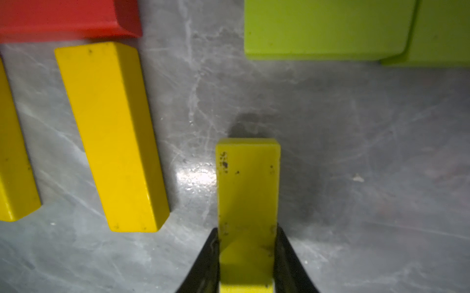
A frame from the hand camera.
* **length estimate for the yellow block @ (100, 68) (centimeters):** 8.9
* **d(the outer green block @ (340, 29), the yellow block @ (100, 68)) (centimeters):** 9.8
